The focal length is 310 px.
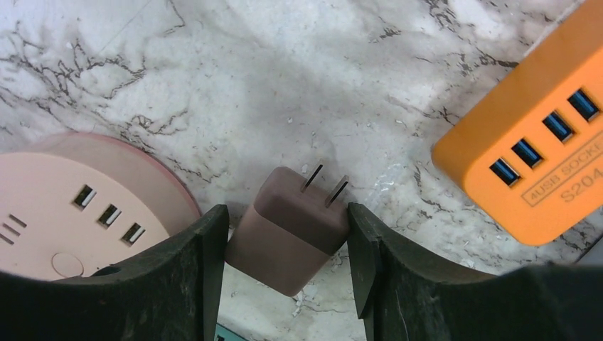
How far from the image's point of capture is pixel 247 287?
6.78 inches

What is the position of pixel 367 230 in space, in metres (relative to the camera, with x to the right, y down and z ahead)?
(0.022, 0.020, 0.108)

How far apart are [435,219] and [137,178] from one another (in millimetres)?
137

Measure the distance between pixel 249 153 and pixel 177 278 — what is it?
7.4cm

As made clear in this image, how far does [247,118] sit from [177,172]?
0.04m

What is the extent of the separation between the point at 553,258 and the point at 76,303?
19.7cm

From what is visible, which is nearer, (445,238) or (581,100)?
(581,100)

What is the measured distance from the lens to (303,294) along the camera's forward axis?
0.17 metres

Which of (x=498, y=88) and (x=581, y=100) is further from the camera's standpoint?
(x=498, y=88)

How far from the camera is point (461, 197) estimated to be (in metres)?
0.15

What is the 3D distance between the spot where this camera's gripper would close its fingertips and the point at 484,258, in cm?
10.4

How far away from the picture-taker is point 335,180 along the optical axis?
0.479 ft

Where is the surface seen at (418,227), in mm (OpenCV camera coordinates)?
(57, 27, 153)

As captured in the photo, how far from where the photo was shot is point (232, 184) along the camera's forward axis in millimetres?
149

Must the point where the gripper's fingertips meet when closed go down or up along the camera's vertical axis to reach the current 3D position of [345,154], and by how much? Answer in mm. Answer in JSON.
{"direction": "up", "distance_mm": 27}

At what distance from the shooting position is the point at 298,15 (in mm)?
122

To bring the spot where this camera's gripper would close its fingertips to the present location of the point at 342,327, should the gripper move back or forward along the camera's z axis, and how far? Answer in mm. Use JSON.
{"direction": "forward", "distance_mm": 30}

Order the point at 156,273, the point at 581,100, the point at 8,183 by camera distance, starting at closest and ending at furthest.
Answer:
the point at 156,273 → the point at 581,100 → the point at 8,183

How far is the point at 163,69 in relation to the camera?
0.13 meters

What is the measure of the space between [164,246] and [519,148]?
4.84 inches

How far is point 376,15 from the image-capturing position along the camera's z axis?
12.0cm

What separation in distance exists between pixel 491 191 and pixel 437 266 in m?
0.06

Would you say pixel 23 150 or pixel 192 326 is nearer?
pixel 192 326

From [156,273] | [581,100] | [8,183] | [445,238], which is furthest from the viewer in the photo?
[445,238]

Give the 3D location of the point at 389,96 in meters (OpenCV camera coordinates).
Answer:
(0.036, -0.032, 0.131)

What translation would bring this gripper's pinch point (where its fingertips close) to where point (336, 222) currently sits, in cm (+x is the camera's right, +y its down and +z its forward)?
(2.0, 0.2, -2.2)

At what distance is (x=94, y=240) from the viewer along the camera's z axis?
13.0cm
